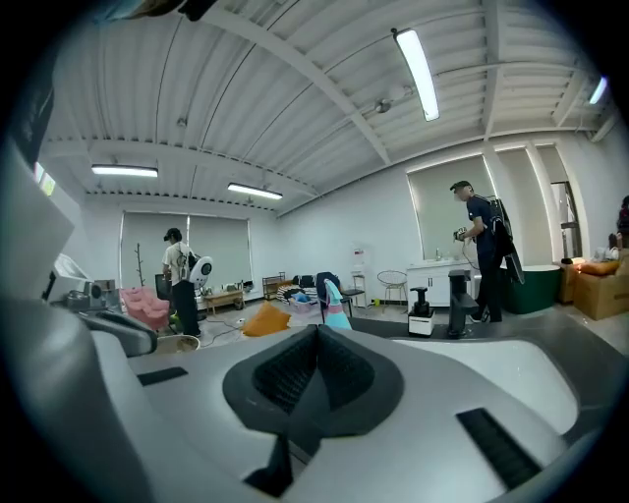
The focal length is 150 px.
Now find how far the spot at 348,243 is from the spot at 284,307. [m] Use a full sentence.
The distance from the spot at 284,307 to the spot at 348,243 is 2.1 meters.
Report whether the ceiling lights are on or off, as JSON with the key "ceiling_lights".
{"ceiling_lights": "on"}
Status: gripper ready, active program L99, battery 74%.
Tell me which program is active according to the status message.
L99
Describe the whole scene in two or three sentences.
A fisheye view shows a bright room with white walls, a ribbed white ceiling and large windows with shades. Two people stand on opposite sides of the room, both wearing gear on their backs, with furniture, an orange cushion and cardboard boxes around them. Grey and black equipment fills the foreground.
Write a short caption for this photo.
Two people wearing back-mounted gear in a bright workspace
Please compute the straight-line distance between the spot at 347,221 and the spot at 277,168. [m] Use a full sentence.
The straight-line distance between the spot at 347,221 and the spot at 277,168 is 1.9 meters.
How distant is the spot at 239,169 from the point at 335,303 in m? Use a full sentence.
In the real scene, the point at 335,303 and the spot at 239,169 are separated by 2.9 meters, point to point.
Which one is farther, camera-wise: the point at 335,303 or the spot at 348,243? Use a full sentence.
Looking at the point at 335,303 and the spot at 348,243, the one further back is the spot at 348,243.
